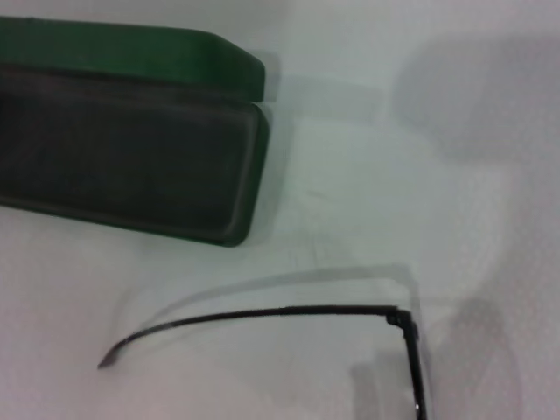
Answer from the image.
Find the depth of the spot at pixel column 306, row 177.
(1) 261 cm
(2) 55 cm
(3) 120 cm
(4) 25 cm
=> (4) 25 cm
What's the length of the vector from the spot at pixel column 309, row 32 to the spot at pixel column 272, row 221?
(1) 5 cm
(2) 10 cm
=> (2) 10 cm
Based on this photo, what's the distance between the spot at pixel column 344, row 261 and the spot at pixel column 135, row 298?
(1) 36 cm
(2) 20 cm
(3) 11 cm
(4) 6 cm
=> (3) 11 cm
